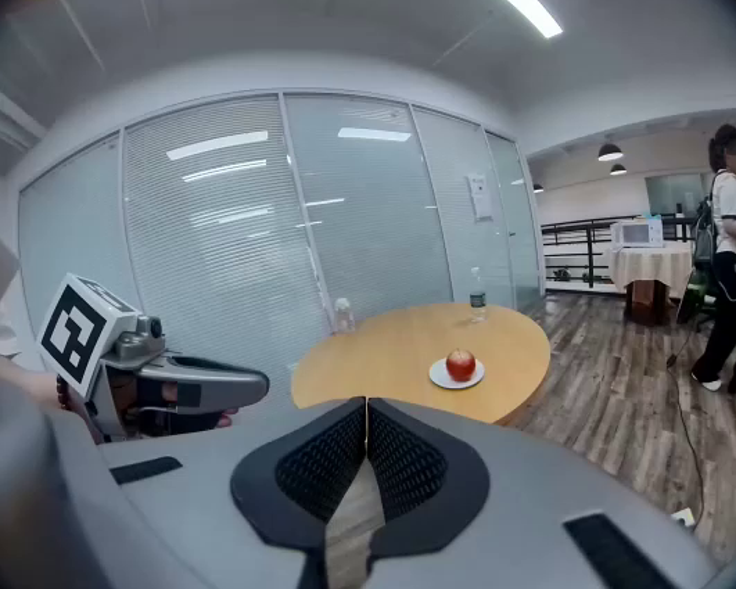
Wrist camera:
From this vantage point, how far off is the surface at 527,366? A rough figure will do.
475 mm

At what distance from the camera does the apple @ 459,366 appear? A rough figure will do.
485 mm

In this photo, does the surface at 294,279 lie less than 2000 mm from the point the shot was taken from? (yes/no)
yes

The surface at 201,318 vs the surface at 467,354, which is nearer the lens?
the surface at 467,354

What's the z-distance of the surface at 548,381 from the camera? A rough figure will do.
1203 mm

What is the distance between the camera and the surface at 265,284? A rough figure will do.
1140 mm

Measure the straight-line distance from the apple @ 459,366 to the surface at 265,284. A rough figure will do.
1078 mm

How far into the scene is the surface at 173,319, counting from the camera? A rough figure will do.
916 mm

